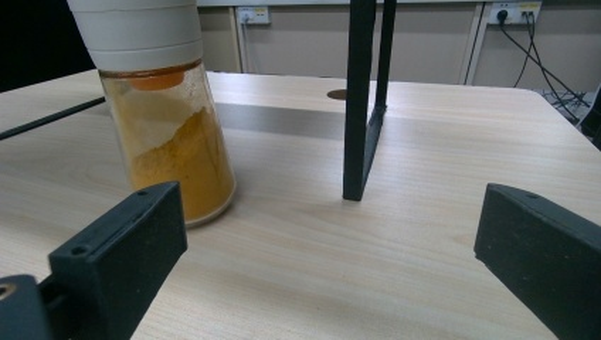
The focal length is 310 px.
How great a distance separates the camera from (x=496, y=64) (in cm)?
102.4

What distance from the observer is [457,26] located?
39.90 inches

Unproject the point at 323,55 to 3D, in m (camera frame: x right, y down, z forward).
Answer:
(0.085, -0.419, 1.133)

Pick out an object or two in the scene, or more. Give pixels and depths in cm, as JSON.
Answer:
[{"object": "powder jar", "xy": [160, 119], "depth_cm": 10.1}, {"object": "shelf leg", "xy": [364, 106], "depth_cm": 11.3}]

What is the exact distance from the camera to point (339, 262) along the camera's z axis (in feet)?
0.359

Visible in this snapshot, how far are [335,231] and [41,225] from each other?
0.124 metres

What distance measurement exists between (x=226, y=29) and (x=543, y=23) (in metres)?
1.064

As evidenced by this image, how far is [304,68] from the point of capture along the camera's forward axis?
1.185m

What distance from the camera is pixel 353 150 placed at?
0.125m

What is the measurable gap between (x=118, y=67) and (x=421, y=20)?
45.90 inches

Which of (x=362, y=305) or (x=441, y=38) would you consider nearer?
(x=362, y=305)

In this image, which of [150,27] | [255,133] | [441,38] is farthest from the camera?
[441,38]

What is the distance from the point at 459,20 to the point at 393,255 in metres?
1.142

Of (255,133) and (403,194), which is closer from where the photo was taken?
(403,194)

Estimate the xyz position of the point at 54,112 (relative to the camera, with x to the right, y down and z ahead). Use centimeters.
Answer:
(-20.7, -4.8, 25.7)

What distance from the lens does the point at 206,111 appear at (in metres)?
0.112

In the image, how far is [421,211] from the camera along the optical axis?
0.134 m

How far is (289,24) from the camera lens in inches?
43.79
